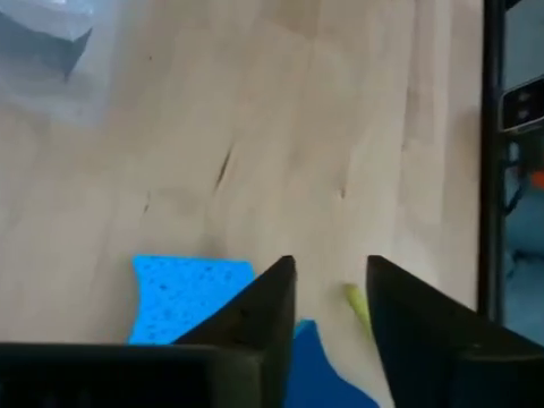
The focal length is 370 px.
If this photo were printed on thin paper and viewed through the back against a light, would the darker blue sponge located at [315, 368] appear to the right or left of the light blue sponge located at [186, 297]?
left
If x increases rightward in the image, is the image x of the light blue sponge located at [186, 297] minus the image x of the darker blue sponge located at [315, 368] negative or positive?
negative
